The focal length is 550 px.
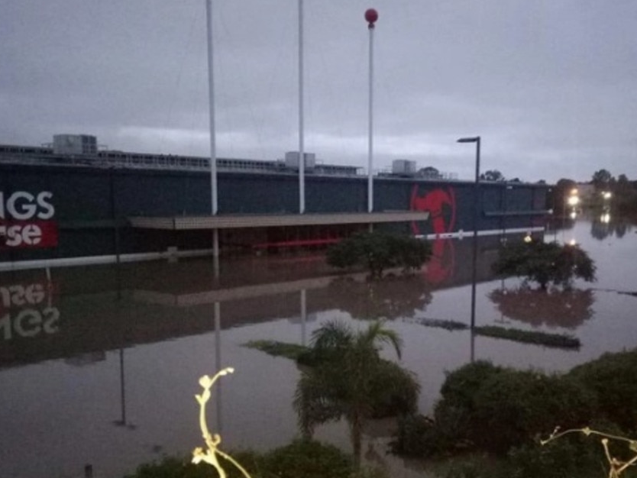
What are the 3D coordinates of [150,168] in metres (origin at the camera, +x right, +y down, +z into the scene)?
(-9.03, -3.81, 30.00)

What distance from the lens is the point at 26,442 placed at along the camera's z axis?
8447mm

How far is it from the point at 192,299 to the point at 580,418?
1464cm

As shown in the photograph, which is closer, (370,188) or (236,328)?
(236,328)

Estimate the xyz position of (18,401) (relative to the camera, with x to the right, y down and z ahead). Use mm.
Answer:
(-5401, 2927, 10269)

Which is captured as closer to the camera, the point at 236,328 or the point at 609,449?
the point at 609,449

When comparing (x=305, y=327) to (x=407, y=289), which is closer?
(x=305, y=327)

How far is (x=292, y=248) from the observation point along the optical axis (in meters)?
34.5

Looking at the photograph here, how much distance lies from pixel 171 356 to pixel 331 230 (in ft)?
78.0

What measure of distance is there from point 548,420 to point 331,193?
29.9m

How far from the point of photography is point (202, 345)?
45.9 ft

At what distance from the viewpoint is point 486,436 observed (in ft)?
26.2

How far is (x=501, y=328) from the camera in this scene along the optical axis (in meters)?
15.4

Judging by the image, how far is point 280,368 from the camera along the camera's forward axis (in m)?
12.0

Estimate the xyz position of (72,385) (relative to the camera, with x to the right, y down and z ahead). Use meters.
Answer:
(-4.81, 2.87, 11.08)

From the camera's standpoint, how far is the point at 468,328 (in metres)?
15.8

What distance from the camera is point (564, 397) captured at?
752 cm

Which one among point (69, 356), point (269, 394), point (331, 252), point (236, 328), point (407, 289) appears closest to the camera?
point (269, 394)

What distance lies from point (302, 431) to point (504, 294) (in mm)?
15820

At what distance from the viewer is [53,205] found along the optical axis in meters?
27.0

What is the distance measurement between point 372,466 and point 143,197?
24.9 meters

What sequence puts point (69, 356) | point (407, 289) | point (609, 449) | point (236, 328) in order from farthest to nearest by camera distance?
point (407, 289), point (236, 328), point (69, 356), point (609, 449)

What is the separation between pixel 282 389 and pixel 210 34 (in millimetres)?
20870
